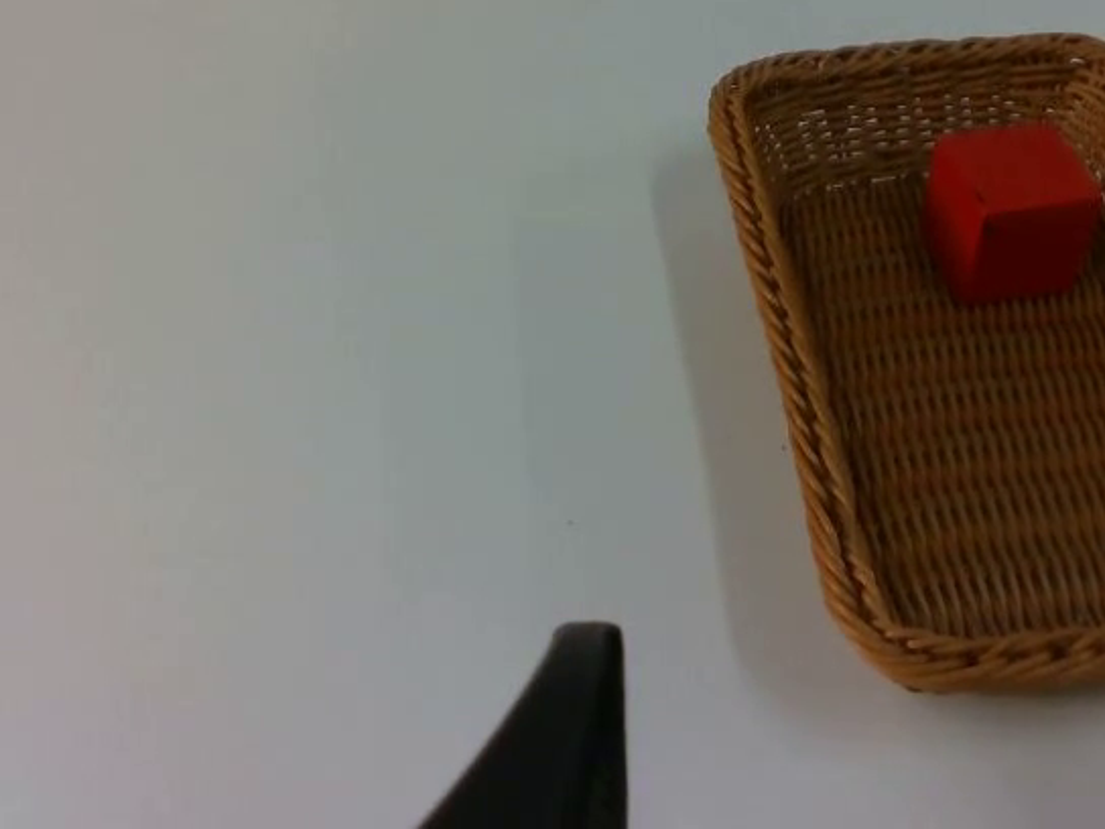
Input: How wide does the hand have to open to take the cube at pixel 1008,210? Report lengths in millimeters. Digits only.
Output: 69
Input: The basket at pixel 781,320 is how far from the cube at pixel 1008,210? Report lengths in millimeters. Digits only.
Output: 102
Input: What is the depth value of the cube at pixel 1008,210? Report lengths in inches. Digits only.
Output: 18.6
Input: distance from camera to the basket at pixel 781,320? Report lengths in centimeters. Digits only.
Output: 44.6
